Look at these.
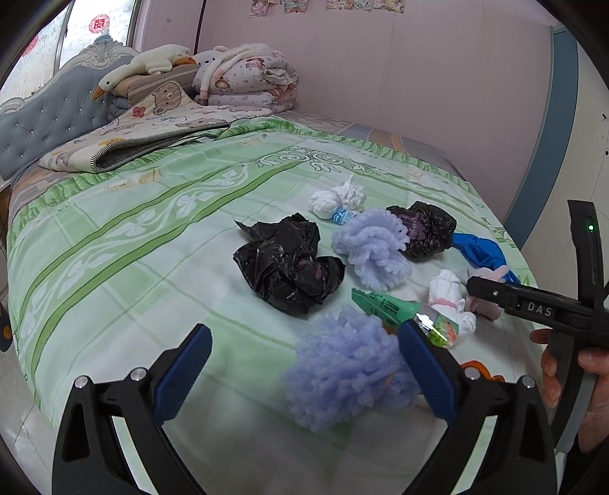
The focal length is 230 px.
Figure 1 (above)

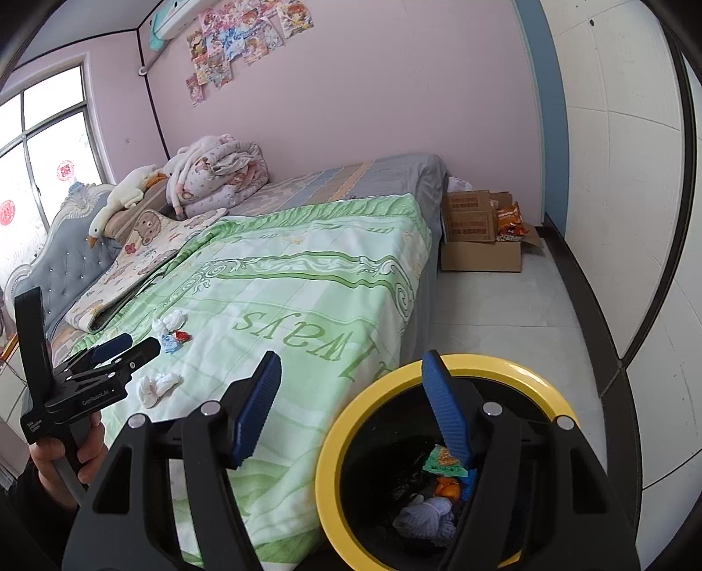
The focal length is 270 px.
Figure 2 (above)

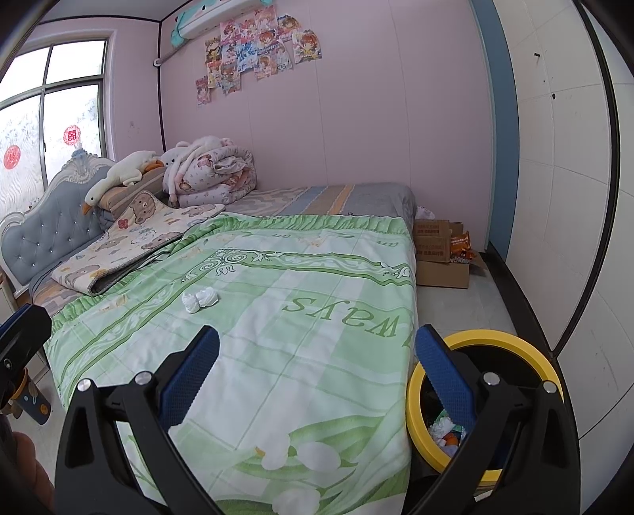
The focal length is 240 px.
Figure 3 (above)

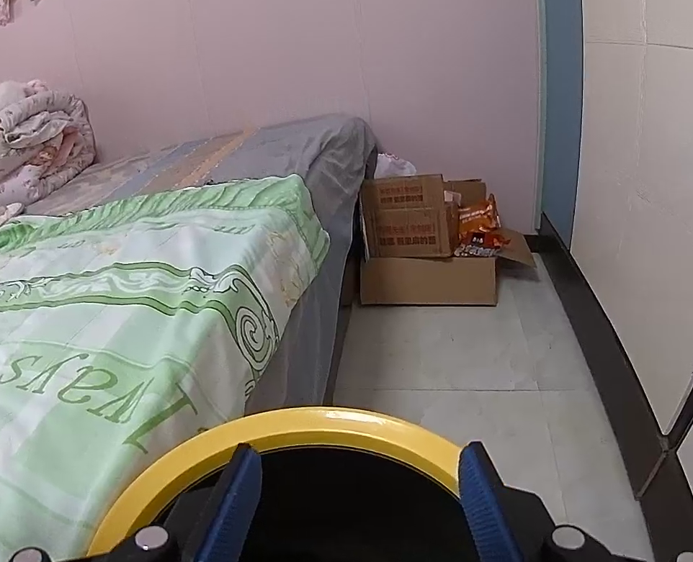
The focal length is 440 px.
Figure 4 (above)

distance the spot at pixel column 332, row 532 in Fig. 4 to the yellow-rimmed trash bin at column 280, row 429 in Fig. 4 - 12.9 centimeters
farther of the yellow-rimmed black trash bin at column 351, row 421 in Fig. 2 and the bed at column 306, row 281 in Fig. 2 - The bed
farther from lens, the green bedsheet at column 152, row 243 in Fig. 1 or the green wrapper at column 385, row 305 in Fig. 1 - The green bedsheet
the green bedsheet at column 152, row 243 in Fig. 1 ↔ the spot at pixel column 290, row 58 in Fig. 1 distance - 186.6 centimeters
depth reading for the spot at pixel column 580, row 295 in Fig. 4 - 113.7 centimeters
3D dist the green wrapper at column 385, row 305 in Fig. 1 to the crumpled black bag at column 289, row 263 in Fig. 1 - 6.6 centimeters
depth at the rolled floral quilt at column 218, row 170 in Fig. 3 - 142.7 centimeters
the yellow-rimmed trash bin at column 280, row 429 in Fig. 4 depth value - 29.5 centimeters
